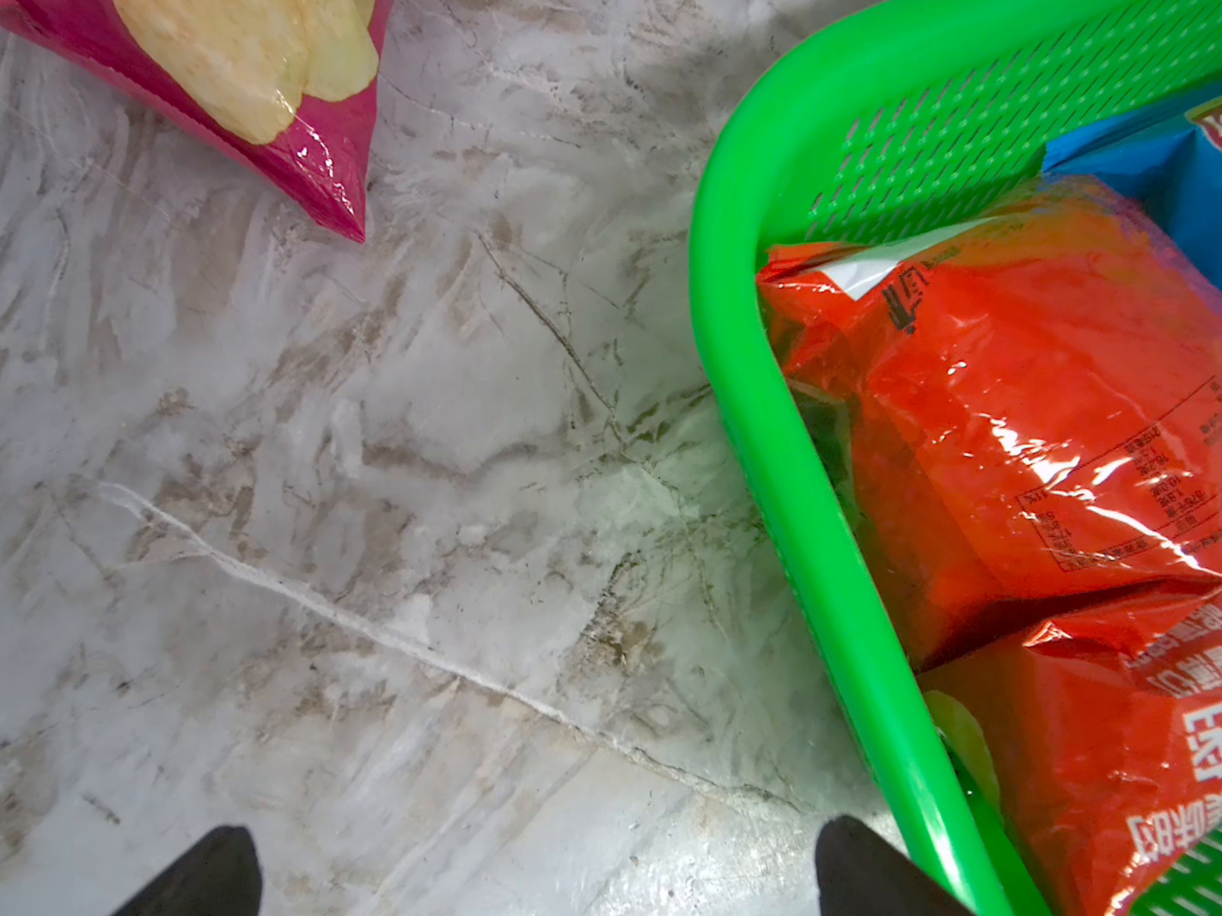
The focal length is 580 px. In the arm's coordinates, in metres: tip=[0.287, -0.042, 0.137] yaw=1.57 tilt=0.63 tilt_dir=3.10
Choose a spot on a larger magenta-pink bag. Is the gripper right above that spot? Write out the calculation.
Larger magenta-pink bag: pixel (255, 63)
Where the gripper would land: (524, 719)
Offset right in the image ≈ -0.084 m
Offset up in the image ≈ 0.195 m
Image right, in the arm's axes = (cos(yaw), sin(yaw)) = (cos(1.57), sin(1.57)) = (0.001, 1.000)
Image up, in the arm's axes = (-sin(yaw), cos(yaw)) = (-1.000, 0.001)
Move = offset right × image right + offset up × image up = -0.084 × (0.001, 1.000) + 0.195 × (-1.000, 0.001) = (-0.195, -0.084) m
Target = tip + move = (0.287, -0.042) + (-0.195, -0.084) = (0.092, -0.126) m
Length of the move = √((-0.195)² + (-0.084)²) = 0.212 m
Lined up (within 0.02 m)? 0.212 ≥ 0.02, so no
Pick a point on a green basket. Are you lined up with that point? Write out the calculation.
Green basket: pixel (908, 112)
Where the gripper would land: (524, 719)
Offset right in the image ≈ 0.108 m
Offset up in the image ≈ 0.167 m
Image right, in the arm's axes = (cos(yaw), sin(yaw)) = (cos(1.57), sin(1.57)) = (0.001, 1.000)
Image up, in the arm's axes = (-sin(yaw), cos(yaw)) = (-1.000, 0.001)
Move = offset right × image right + offset up × image up = 0.108 × (0.001, 1.000) + 0.167 × (-1.000, 0.001) = (-0.167, 0.108) m
Target = tip + move = (0.287, -0.042) + (-0.167, 0.108) = (0.120, 0.066) m
Length of the move = √((-0.167)² + 0.108²) = 0.199 m
Lined up (within 0.02 m)? 0.199 ≥ 0.02, so no
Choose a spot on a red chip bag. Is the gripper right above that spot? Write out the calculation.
Red chip bag: pixel (1108, 507)
Where the gripper would land: (524, 719)
Offset right in the image ≈ 0.139 m
Offset up in the image ≈ 0.059 m
Image right, in the arm's axes = (cos(yaw), sin(yaw)) = (cos(1.57), sin(1.57)) = (0.001, 1.000)
Image up, in the arm's axes = (-sin(yaw), cos(yaw)) = (-1.000, 0.001)
Move = offset right × image right + offset up × image up = 0.139 × (0.001, 1.000) + 0.059 × (-1.000, 0.001) = (-0.059, 0.139) m
Target = tip + move = (0.287, -0.042) + (-0.059, 0.139) = (0.228, 0.097) m
Length of the move = √((-0.059)² + 0.139²) = 0.151 m
Lined up (within 0.02 m)? 0.151 ≥ 0.02, so no
